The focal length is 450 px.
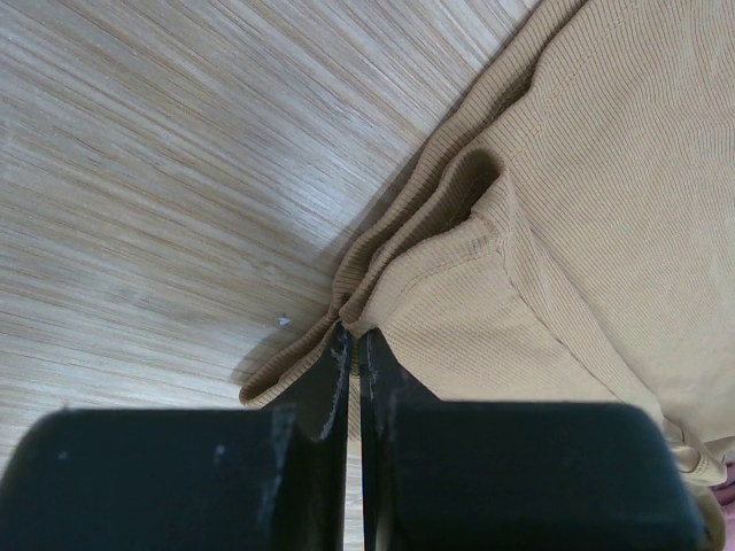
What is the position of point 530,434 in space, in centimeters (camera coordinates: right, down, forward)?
(1.2, 1.2, 3.3)

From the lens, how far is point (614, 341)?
24.0 cm

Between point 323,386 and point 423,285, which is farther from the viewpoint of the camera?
point 423,285

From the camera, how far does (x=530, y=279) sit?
177mm

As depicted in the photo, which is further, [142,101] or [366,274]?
[366,274]

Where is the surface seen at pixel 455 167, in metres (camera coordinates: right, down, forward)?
(0.026, -0.034, 0.137)

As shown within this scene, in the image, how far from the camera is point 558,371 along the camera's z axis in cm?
22.5

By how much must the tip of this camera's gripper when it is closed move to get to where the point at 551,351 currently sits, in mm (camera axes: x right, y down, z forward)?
(90, 17, 63)

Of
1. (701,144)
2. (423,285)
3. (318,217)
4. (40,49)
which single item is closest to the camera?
(40,49)

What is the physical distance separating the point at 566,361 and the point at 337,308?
135 mm

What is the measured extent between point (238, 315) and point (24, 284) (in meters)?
0.053

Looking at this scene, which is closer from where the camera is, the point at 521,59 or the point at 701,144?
the point at 521,59

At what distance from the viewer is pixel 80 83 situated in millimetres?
92

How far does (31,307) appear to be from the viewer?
0.359ft

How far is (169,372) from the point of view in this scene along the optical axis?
13.5 centimetres

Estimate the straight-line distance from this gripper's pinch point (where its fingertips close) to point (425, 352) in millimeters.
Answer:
39

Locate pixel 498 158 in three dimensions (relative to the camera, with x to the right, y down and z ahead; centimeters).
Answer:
(4.2, -3.8, 14.3)

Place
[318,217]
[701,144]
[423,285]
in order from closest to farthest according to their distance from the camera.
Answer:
[318,217]
[423,285]
[701,144]

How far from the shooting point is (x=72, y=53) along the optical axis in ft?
0.293

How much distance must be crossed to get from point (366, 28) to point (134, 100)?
0.057 meters

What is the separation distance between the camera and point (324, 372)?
102mm

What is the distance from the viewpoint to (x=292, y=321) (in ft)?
0.477

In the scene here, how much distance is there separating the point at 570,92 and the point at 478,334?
9.4cm

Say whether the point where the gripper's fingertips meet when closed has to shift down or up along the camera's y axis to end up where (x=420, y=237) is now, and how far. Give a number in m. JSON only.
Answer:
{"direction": "up", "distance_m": 0.031}

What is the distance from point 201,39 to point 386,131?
0.171ft

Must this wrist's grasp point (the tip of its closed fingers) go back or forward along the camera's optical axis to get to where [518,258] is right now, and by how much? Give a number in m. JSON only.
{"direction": "forward", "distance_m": 0.019}
